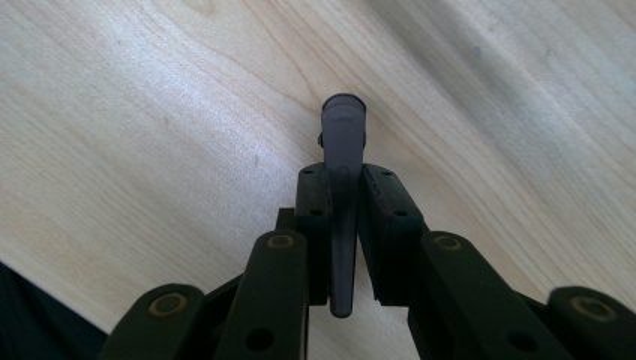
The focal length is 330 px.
Camera-to-point at (84, 207) range, in millimeters?
129 millimetres
Camera-to-point at (104, 237) range, in millimeters?
132 millimetres
Find the depth of the point at (168, 108). (in millimeters)
117 millimetres
Could you estimate how far the point at (453, 45) is from the camera, in millimeters?
107 millimetres
Depth estimate for the point at (506, 183), please. (in millimeters)
120 millimetres
the point at (560, 275) further than 200 millimetres from cam
no
Find the distance between the point at (197, 41) and the point at (560, 275). (in millimeters)
163 millimetres
So how far away from us is the point at (197, 41) in this picture, in millimeters?
110 millimetres
